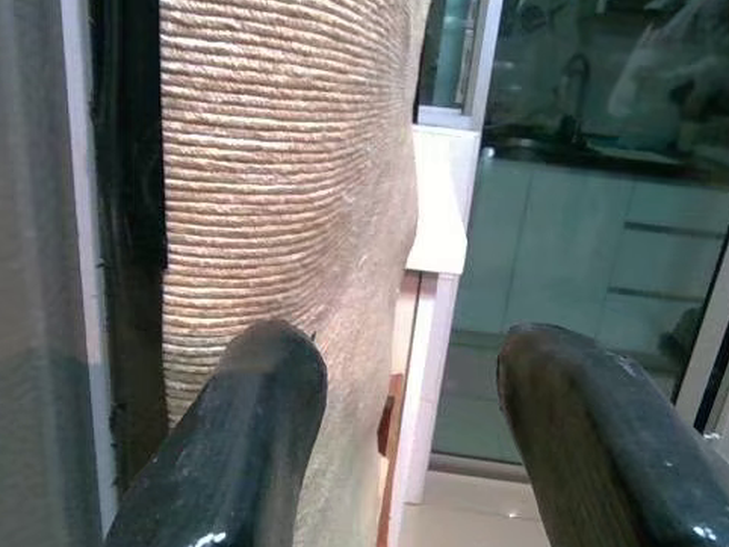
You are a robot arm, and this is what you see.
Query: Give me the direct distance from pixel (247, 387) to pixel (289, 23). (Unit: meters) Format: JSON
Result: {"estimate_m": 0.056}
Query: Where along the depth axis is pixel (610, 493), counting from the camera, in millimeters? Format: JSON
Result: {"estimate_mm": 64}
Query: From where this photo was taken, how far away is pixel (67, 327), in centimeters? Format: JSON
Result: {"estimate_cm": 11.7}
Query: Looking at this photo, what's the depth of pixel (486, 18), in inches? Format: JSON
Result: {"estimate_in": 40.4}
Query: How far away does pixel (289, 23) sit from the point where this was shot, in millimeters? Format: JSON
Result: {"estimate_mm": 95}
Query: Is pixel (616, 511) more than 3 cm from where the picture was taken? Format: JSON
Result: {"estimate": true}
